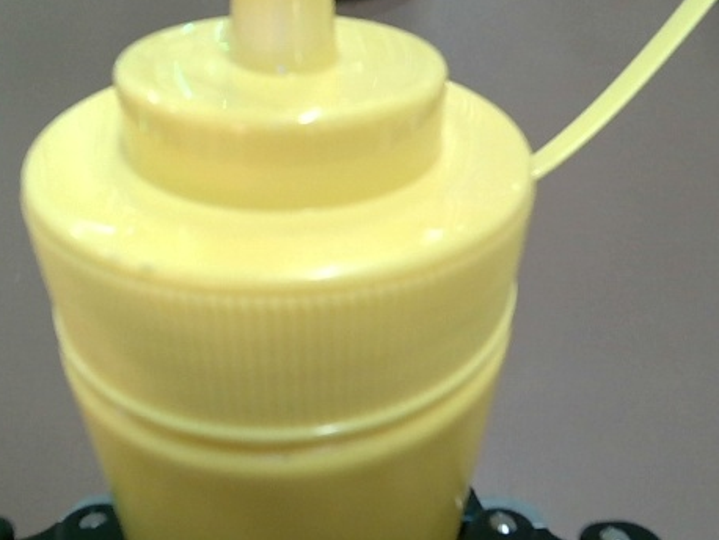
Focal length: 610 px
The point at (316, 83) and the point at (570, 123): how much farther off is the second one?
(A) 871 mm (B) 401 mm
B
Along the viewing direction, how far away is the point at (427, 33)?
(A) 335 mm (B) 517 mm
B
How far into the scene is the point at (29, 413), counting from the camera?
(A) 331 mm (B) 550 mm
A
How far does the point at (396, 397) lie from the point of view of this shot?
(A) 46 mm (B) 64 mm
B
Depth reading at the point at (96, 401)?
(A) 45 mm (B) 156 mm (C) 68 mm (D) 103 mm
C
